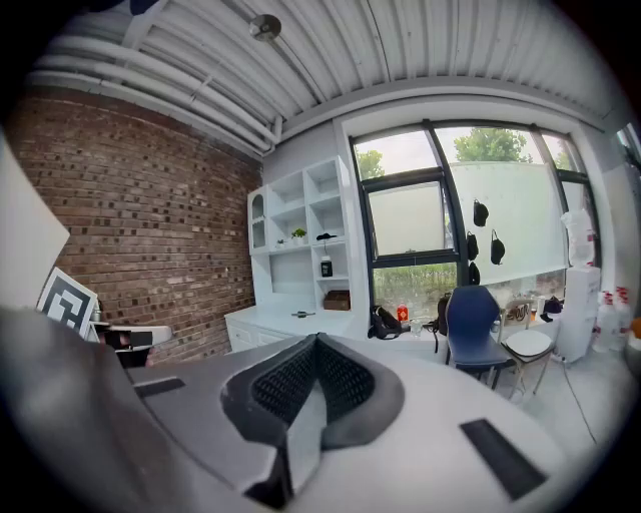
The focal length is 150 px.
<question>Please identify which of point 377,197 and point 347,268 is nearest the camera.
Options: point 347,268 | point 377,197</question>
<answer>point 347,268</answer>
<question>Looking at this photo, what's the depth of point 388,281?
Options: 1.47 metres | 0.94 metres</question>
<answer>1.47 metres</answer>
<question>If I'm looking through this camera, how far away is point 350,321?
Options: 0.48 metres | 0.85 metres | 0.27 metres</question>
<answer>0.85 metres</answer>
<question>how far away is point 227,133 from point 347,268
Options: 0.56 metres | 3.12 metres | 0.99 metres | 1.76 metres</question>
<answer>1.76 metres</answer>
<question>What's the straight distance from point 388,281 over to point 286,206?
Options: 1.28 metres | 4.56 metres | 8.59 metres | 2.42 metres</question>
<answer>1.28 metres</answer>
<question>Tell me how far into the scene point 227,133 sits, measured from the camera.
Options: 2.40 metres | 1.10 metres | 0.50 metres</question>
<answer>1.10 metres</answer>
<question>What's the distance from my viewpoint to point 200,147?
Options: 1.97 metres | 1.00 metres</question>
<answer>1.00 metres</answer>
